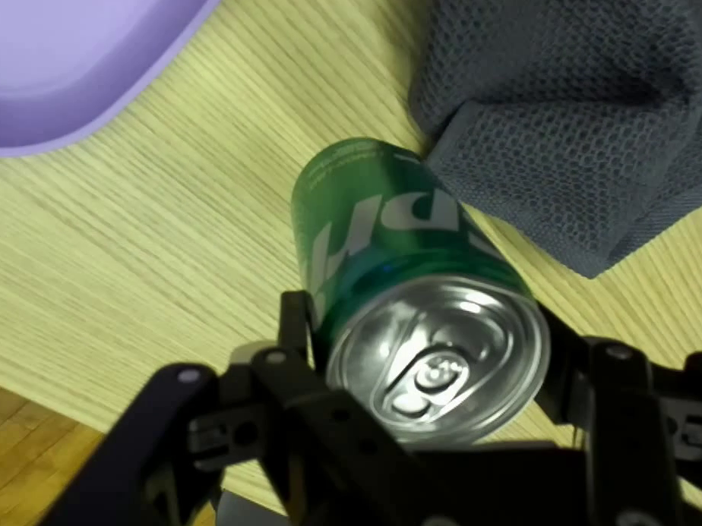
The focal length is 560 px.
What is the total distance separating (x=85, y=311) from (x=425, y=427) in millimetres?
207

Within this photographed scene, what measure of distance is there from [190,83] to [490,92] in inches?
5.56

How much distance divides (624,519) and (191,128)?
22.8 cm

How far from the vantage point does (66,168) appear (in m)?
0.243

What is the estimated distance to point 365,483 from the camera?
0.080m

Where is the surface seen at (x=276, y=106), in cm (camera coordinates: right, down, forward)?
(-3.5, -7.3, 25.9)

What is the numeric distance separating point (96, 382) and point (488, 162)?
242 millimetres

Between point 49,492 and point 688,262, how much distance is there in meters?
1.473

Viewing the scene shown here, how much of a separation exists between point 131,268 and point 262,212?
0.073 metres

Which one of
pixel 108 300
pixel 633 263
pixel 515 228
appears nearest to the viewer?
pixel 108 300

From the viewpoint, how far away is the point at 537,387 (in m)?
0.142

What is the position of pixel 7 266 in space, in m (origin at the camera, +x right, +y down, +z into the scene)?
(-0.166, 0.001, 0.257)

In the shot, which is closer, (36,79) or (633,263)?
(36,79)

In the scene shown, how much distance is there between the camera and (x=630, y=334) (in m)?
0.424

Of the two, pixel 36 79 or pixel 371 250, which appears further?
pixel 36 79

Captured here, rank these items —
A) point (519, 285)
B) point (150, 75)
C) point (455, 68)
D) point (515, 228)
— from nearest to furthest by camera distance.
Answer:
point (519, 285) < point (150, 75) < point (455, 68) < point (515, 228)

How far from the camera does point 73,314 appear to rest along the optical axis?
0.917 feet

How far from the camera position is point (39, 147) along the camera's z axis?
20.5cm

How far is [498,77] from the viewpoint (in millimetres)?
269

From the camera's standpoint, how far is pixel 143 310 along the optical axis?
29.1 cm

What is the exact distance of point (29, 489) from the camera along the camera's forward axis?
1.310m

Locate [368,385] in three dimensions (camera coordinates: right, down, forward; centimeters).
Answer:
(0.4, 3.1, 14.2)

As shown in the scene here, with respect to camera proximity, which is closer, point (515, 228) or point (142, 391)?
point (142, 391)
